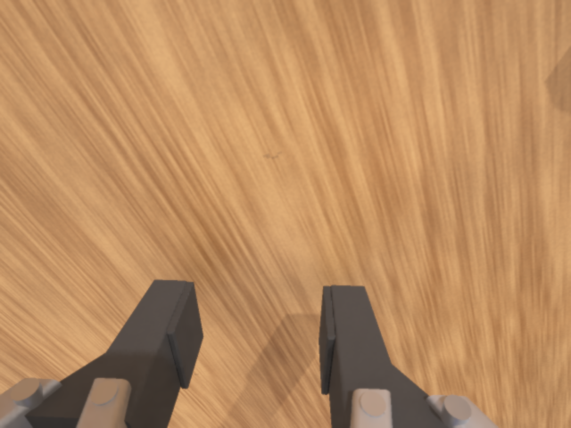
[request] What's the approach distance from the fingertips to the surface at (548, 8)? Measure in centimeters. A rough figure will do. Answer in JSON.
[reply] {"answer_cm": 1}
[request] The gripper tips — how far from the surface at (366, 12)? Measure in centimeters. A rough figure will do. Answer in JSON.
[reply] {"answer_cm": 8}
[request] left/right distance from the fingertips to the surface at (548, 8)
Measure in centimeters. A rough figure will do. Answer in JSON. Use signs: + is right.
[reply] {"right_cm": 6}
